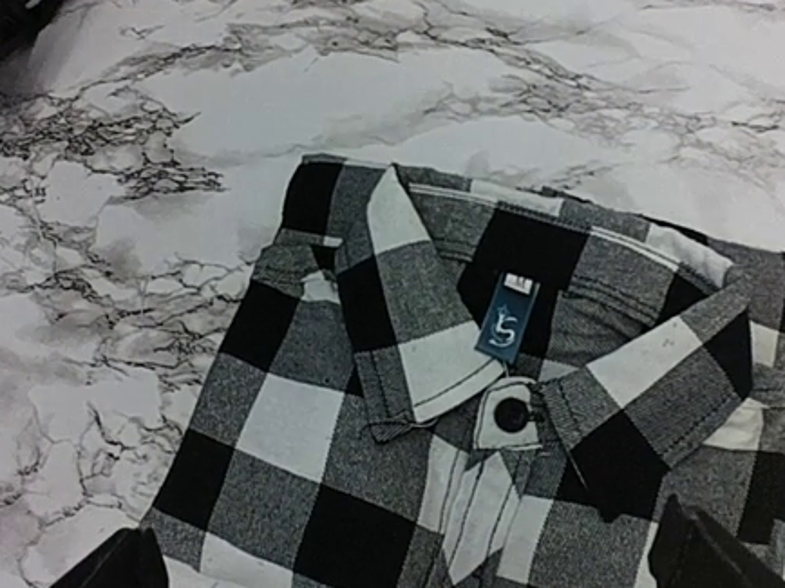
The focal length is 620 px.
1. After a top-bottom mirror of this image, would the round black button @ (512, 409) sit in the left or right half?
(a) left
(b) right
(b)
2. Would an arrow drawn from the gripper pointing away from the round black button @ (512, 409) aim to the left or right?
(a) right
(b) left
(b)
